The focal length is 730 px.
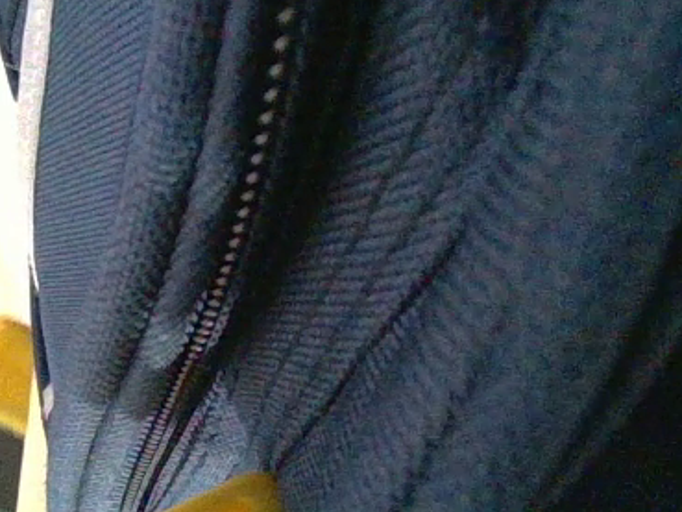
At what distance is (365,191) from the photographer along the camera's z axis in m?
0.068

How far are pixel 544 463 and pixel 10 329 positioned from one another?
0.832ft

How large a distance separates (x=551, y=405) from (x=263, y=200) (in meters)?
0.034

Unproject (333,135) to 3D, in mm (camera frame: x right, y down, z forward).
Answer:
(-1, -11, 70)

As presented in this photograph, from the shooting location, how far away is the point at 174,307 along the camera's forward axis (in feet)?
0.272

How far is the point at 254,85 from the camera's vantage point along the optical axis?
0.066 meters

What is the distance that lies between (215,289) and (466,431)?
3.5 centimetres

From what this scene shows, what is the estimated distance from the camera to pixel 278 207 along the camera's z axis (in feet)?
0.242

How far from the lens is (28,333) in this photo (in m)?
0.271

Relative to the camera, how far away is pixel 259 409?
0.277 feet

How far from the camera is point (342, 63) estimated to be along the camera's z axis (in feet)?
0.217

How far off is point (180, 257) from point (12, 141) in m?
0.598

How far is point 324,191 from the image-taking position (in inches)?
2.83

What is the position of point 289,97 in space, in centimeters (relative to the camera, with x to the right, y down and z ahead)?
(-0.5, -1.5, 6.7)

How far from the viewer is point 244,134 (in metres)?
0.069

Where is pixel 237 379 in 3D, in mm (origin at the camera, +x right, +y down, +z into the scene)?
(-13, 15, 87)

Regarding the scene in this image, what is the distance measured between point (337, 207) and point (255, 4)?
2.0 centimetres

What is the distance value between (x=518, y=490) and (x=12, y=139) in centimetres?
63.3
